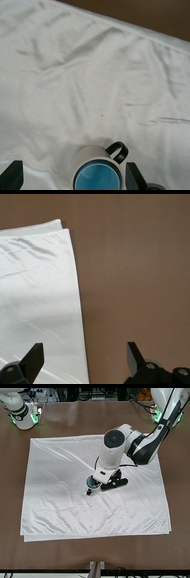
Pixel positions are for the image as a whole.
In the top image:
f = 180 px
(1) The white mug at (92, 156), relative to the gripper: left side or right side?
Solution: right
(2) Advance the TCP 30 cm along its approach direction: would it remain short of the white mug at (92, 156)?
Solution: no
